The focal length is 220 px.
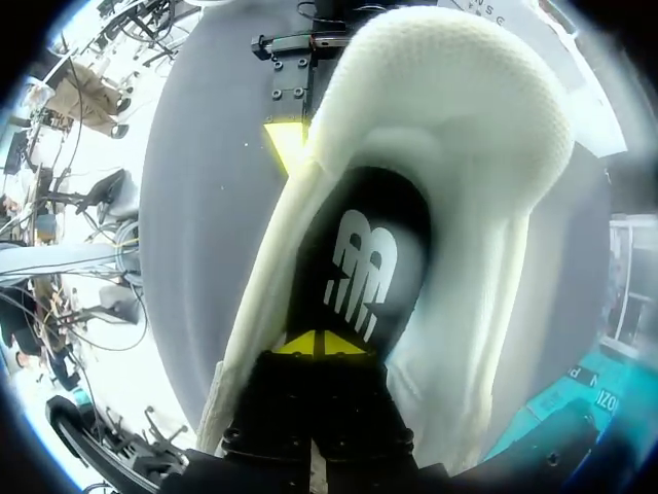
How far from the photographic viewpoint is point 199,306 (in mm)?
137

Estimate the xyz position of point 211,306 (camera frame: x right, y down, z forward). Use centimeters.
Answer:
(-7.8, 4.0, 13.6)

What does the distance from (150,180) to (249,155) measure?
0.324 ft

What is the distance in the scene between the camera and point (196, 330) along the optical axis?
0.138 metres

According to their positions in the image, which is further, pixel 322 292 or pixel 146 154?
pixel 146 154

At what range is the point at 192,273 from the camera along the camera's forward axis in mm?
136

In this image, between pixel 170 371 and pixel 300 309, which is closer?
pixel 300 309

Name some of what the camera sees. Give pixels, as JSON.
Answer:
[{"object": "insole", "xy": [361, 256]}]

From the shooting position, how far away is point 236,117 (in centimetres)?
12.9

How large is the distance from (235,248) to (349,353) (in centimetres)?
9.4

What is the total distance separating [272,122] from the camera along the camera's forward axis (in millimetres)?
92

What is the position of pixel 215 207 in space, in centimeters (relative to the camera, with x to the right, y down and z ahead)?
(-7.2, -2.8, 13.3)

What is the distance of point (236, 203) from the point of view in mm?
131

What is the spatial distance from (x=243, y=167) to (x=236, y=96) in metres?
0.066

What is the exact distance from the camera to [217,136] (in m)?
0.130

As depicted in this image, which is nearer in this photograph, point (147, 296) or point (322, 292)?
point (322, 292)

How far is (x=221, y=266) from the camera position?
13.4 centimetres

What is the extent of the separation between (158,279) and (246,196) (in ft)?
0.337
